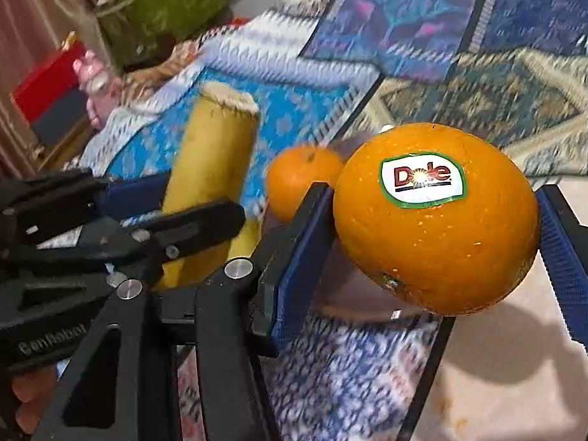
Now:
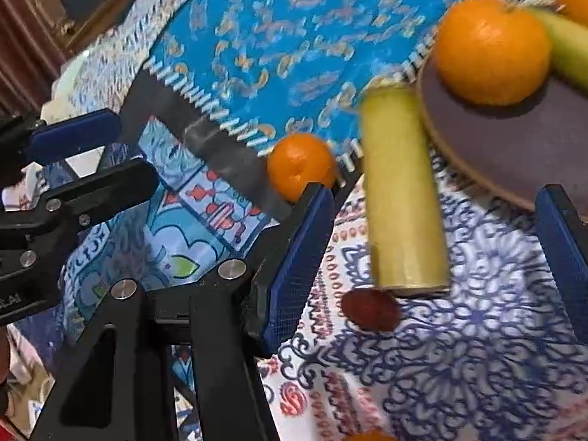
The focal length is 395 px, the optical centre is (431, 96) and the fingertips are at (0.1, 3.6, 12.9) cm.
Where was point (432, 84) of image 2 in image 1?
[271, 222]
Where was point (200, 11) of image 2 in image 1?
[130, 159]
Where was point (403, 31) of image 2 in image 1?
[261, 173]
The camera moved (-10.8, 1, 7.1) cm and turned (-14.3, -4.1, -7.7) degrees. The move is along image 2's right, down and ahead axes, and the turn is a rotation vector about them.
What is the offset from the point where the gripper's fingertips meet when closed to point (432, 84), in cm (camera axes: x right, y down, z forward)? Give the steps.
Match in image 1: (271, 222)
Lens distortion: too large to triangulate
Depth by eye ≈ 22.7 cm
Right of the camera = (x - centre x) * depth / focal length = (432 - 431) * 22.7 / 395 = 0.1 cm
Down from the camera = (y - centre y) * depth / focal length = (84 - 96) * 22.7 / 395 = -0.7 cm
From the fingertips = (right, down, depth) - fingertips = (0.1, -0.7, 22.7) - (0.1, 3.6, 12.9) = (0.0, -4.3, 9.8) cm
Would closing now pinch that exact spot? no
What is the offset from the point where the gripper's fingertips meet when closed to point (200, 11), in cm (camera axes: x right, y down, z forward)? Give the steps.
Match in image 1: (130, 159)
Lens distortion: too large to triangulate
Depth by eye ≈ 27.8 cm
Right of the camera ≈ -18.9 cm
Down from the camera ≈ -7.0 cm
From the fingertips = (right, down, depth) - fingertips = (-18.9, -7.0, 27.8) - (0.1, 3.6, 12.9) = (-19.0, -10.6, 14.9) cm
Would closing now pinch that exact spot? no
